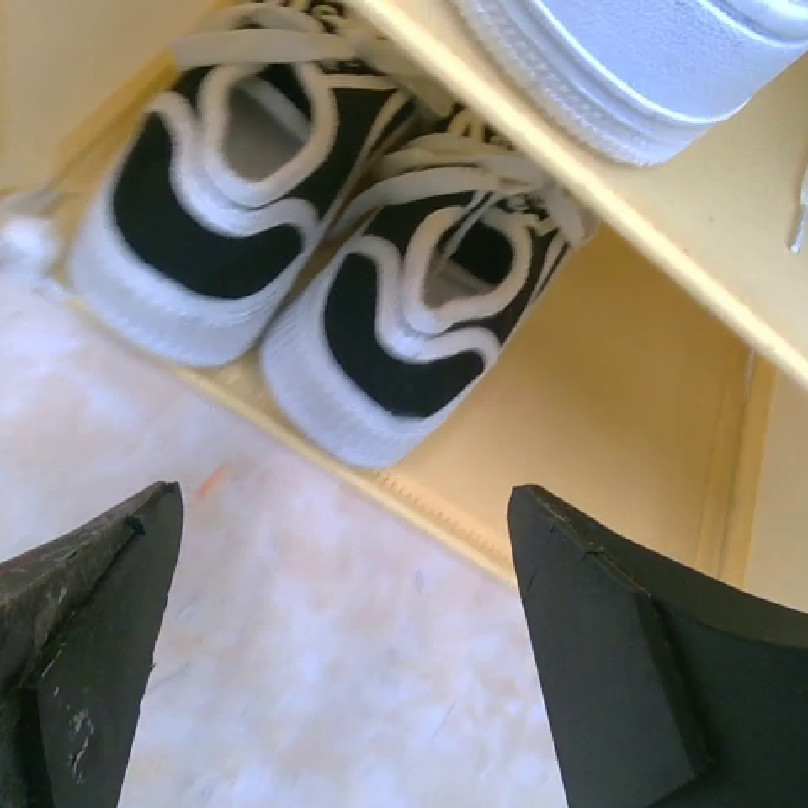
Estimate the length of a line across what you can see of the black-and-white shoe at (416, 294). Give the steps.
Physical size: about 6.9 cm
Endpoints: (345, 242), (497, 355)
Size in the image = sqrt((497 - 345)^2 + (355 - 242)^2) = 189 px
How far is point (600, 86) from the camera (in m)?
0.11
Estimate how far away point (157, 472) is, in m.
0.23
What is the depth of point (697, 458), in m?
0.35
